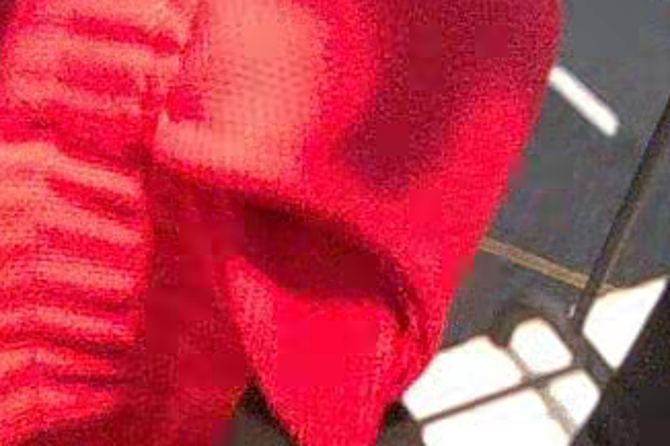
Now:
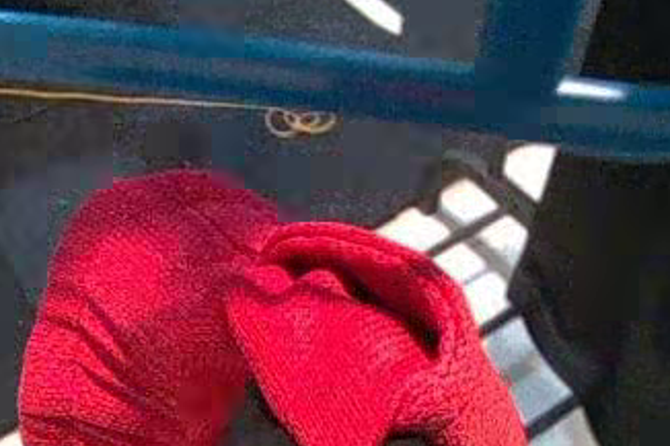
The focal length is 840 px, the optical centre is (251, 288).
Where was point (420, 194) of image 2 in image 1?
[494, 325]
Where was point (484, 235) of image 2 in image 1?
[554, 388]
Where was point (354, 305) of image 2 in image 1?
on the gripper
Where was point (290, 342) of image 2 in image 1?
on the gripper
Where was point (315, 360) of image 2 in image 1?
on the gripper
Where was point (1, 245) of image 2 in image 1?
hidden
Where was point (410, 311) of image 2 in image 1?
on the gripper
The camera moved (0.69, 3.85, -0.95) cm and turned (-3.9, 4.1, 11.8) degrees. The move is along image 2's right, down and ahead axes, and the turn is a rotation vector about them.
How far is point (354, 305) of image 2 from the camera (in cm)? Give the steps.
In image 1: it moves with the camera, so can't triangulate
Depth ≈ 8.8 cm
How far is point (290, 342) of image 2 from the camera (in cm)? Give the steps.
In image 1: it moves with the camera, so can't triangulate
Depth ≈ 8.4 cm
